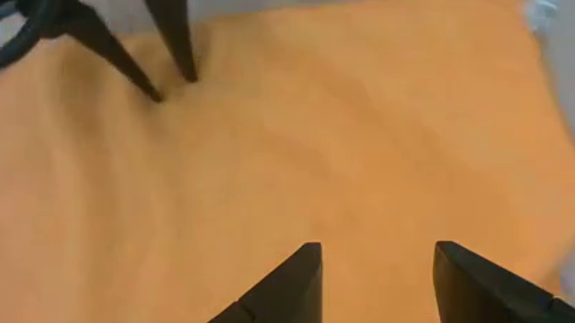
Depth-wise, which is further back, the point at (x=357, y=54) or the point at (x=77, y=55)?
a) the point at (x=357, y=54) b) the point at (x=77, y=55)
Answer:
b
Along the viewing direction, how far away is the point at (x=324, y=228)?
a) 68.5 centimeters b) 41.0 centimeters c) 24.6 centimeters d) 14.7 centimeters
Answer:
c
Between the point at (x=75, y=313) and the point at (x=77, y=55), how far is it?
a) 35.6 centimeters b) 8.9 centimeters c) 71.1 centimeters d) 17.8 centimeters
Answer:
d
Roughly how much farther back than the point at (x=379, y=322) is the point at (x=212, y=152)?
a) 6.4 centimeters b) 23.3 centimeters c) 12.2 centimeters
Answer:
a
From this vantage point, how far off is the point at (x=75, y=313)?
a) 25.6 centimeters b) 11.8 centimeters
Answer:
a
